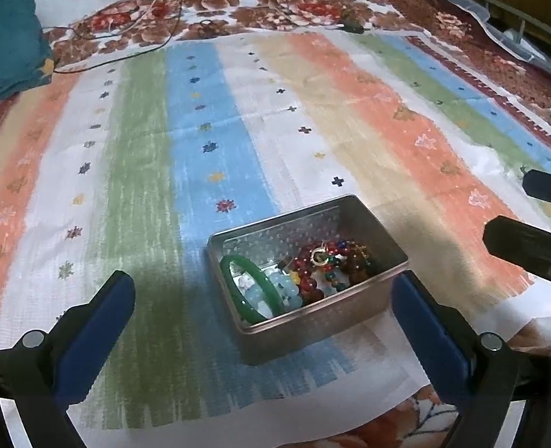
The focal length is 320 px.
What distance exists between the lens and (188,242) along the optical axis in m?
0.322

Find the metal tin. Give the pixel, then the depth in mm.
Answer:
(311, 313), 211 mm

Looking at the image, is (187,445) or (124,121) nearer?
(187,445)

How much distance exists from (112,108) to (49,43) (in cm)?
56.6

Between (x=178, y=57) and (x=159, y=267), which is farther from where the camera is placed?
(x=178, y=57)

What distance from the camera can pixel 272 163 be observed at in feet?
1.341

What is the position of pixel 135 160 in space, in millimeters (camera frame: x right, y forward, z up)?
(-196, 406, 86)

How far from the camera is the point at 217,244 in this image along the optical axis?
25.4cm

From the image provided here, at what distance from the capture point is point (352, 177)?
15.55 inches

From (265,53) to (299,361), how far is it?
0.655m

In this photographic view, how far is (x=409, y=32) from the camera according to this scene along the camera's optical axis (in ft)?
2.771

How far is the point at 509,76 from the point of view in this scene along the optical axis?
2.282 ft

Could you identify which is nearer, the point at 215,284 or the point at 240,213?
the point at 215,284

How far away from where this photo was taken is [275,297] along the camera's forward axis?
28.4cm

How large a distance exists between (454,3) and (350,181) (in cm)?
118.6

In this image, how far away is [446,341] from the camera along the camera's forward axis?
0.074 metres

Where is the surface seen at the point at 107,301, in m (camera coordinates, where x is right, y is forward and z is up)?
(-0.053, 0.090, -0.026)

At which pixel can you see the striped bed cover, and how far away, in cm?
[153,155], 41.4 cm

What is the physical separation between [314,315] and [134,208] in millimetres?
248
